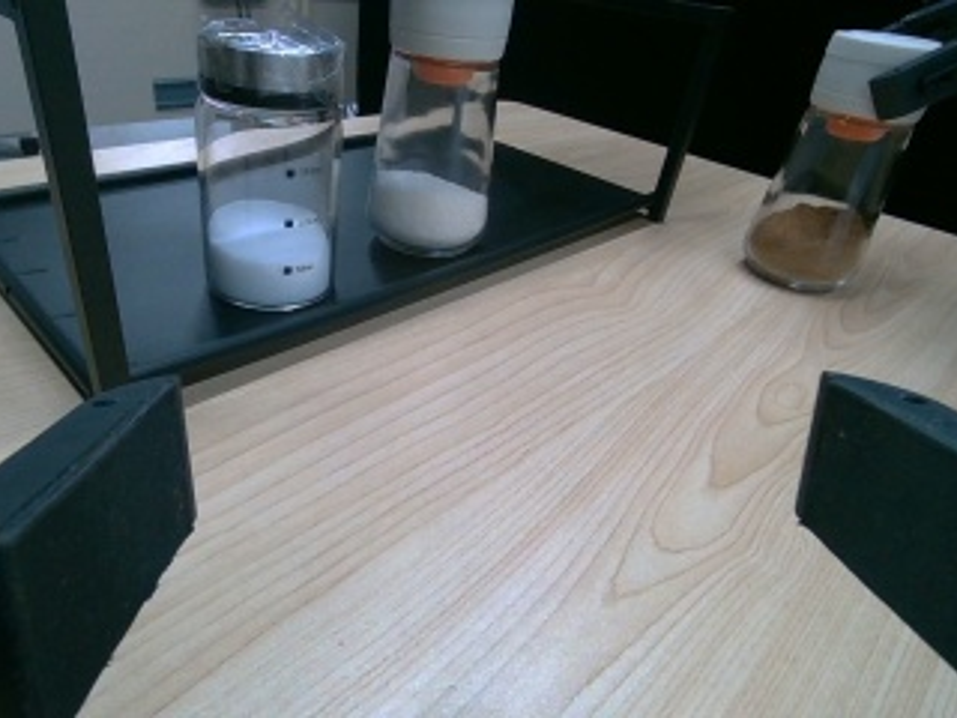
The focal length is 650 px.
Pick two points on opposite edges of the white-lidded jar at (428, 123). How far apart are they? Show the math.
Physical size ≈ 6.6 cm
Edges: (381, 118), (491, 131)
Apparent size = √((491 − 381)² + (131 − 118)²) = 111 px
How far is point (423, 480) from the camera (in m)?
0.269
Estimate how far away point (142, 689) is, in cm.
18.4
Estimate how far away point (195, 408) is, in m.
0.292
